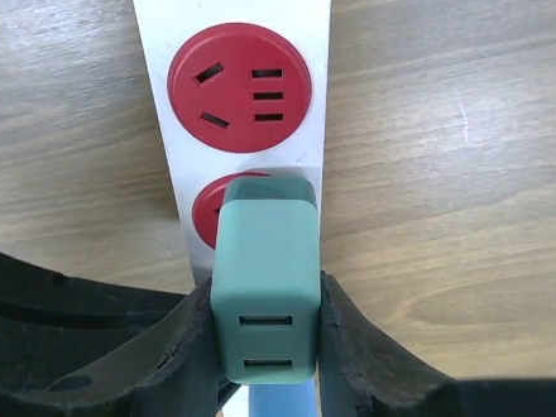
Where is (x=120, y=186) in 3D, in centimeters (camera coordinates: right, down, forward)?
(-7.4, -1.0, 23.8)

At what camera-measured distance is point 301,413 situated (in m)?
0.18

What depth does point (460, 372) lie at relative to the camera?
27.3cm

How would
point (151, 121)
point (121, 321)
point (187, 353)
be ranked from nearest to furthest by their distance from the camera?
point (187, 353)
point (121, 321)
point (151, 121)

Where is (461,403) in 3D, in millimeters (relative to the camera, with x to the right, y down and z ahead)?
(12, 13, 32)

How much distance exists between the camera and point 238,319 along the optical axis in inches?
4.73

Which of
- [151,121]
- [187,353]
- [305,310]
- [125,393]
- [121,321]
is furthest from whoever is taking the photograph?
[151,121]

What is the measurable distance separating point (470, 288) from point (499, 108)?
0.09m

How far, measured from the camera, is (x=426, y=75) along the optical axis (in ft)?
0.65

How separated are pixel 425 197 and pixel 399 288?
0.05m

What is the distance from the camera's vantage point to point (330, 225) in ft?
0.78

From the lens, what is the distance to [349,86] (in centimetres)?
20.5

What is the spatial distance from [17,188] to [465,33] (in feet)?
0.70

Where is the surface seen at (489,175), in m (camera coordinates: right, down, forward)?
(0.093, -0.015, 0.216)

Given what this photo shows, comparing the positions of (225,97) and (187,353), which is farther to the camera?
(225,97)

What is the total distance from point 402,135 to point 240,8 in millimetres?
112

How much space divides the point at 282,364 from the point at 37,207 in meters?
0.17

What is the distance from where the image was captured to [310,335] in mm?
124

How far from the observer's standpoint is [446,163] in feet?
0.71

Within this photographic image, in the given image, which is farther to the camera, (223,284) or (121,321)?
(121,321)

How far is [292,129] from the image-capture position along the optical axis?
0.452 ft

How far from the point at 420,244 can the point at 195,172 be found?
0.425 feet
